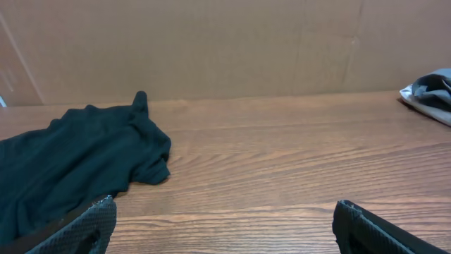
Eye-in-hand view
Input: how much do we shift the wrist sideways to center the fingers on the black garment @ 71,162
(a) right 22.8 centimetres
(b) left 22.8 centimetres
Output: (b)
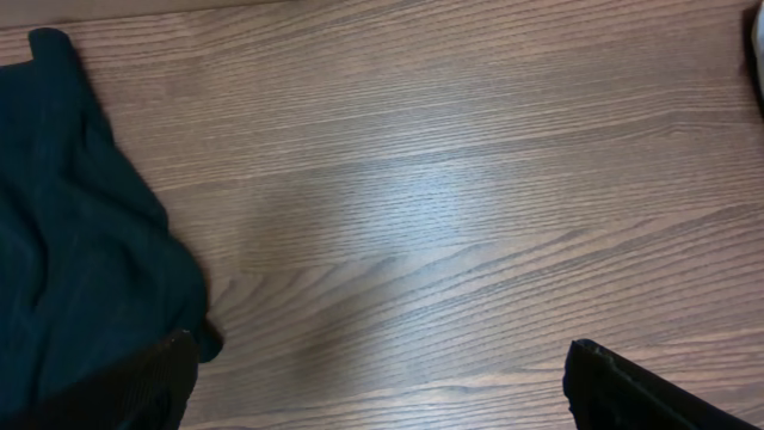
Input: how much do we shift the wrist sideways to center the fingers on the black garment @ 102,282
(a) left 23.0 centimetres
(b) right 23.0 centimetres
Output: (a)
